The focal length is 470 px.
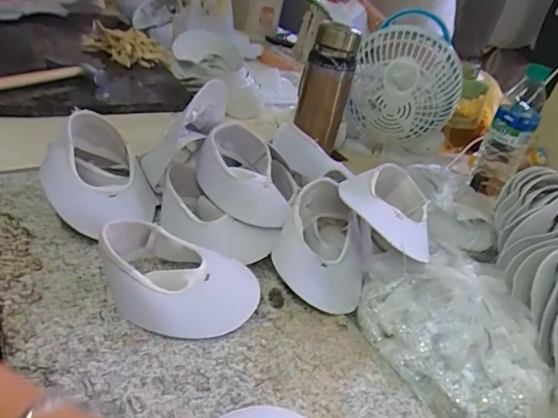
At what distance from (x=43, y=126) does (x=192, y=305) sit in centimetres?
50.7

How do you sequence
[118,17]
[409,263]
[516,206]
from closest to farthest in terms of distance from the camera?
[409,263]
[516,206]
[118,17]

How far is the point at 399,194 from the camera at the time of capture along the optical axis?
1.901ft

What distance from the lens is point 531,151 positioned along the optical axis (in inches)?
31.18

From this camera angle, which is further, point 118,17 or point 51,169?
point 118,17

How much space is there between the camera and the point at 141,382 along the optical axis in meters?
0.379

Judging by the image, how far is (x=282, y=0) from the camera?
1.675 m

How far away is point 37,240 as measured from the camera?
0.504 meters

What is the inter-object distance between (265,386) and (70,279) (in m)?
0.219

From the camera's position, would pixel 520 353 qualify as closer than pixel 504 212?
Yes

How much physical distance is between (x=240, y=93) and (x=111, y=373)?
632 mm

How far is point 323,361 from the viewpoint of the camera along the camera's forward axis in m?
0.429

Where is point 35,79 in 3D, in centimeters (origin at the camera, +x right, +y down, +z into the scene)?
(-44.0, -23.4, 84.5)

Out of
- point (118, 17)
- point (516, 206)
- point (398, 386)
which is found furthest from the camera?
point (118, 17)

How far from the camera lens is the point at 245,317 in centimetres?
44.5

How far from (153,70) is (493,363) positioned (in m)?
0.845

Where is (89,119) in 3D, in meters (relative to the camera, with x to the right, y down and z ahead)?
(-0.226, -0.106, 0.560)

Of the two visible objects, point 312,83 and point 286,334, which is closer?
point 286,334

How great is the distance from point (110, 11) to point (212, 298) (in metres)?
1.327

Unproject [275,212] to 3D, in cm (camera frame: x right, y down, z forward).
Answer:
(-0.4, 0.4, 53.5)

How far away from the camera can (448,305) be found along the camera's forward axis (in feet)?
1.509

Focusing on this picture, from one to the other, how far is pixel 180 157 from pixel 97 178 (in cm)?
10.6

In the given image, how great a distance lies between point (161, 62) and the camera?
106.3cm
